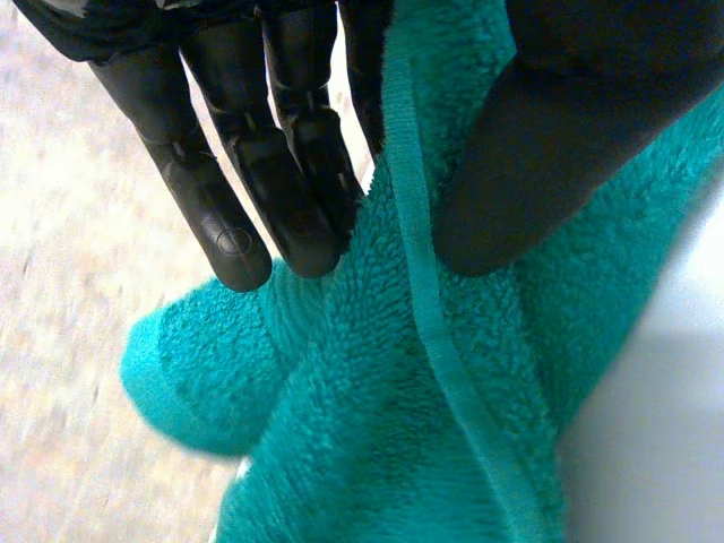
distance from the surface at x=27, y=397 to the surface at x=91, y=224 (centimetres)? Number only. 16.9
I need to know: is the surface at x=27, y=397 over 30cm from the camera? Yes.
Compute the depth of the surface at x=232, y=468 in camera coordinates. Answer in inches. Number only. 17.3
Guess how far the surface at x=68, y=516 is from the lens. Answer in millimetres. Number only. 375
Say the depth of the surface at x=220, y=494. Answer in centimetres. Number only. 42.9
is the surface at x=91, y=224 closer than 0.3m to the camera No.
